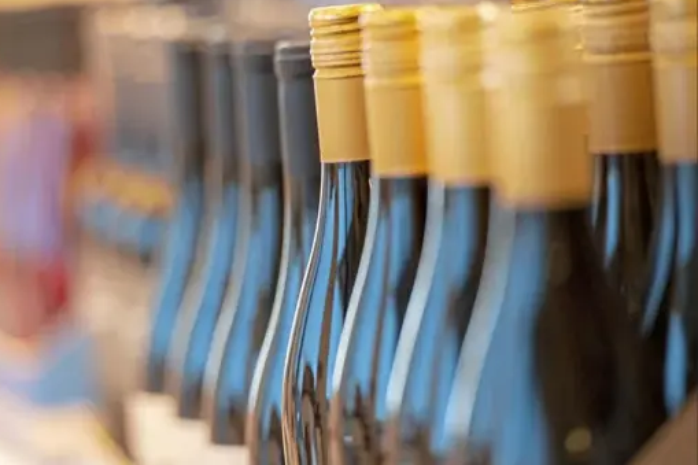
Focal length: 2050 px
<question>Quick check: the gold bottle cap at x=539, y=111 wider than 0.5 inches?</question>
<answer>yes</answer>
<question>The gold bottle cap at x=539, y=111 or the dark bottle silhouette at x=251, y=246, farther from camera?</question>
<answer>the dark bottle silhouette</answer>
<question>Can you estimate how long the gold bottle cap at x=539, y=111 is? Give it in inches. No need to be exact.</question>
<answer>about 2 inches</answer>
